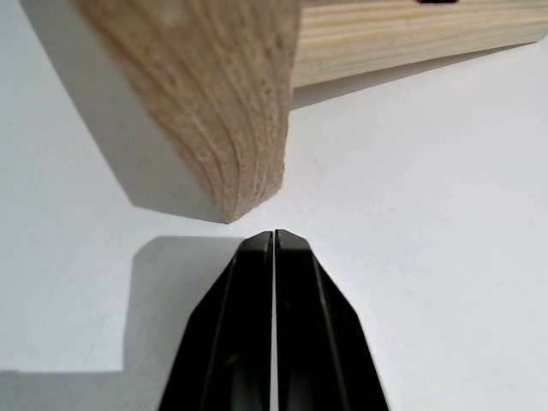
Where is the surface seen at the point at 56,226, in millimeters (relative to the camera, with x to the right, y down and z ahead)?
(-85, 2, 101)

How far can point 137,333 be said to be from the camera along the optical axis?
0.091m

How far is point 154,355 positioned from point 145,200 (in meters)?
0.060

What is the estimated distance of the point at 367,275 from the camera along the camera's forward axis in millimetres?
110

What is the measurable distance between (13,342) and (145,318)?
0.140ft

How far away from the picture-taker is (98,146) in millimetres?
115

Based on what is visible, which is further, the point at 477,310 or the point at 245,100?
the point at 477,310

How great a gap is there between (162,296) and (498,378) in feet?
0.435

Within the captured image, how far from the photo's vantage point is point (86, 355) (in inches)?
3.42

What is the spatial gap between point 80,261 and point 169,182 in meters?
0.045

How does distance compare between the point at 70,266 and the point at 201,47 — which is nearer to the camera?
the point at 201,47

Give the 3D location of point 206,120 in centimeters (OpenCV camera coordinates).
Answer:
(-1.5, -2.3, 5.9)

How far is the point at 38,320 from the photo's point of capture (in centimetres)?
8.9

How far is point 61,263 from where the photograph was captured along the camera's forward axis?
97mm

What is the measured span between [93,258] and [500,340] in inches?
6.46

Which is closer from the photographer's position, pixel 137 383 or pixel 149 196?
pixel 137 383

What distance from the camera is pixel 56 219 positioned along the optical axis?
102mm

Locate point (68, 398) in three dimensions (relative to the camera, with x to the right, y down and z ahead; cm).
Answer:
(-6.6, 5.7, 8.2)

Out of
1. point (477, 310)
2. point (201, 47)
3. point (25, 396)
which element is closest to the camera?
point (201, 47)

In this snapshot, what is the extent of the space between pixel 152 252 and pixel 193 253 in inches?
0.60

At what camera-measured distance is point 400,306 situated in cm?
10.6

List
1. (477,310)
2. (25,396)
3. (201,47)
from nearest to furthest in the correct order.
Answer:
(201,47) < (25,396) < (477,310)

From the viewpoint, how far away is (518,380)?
0.099m
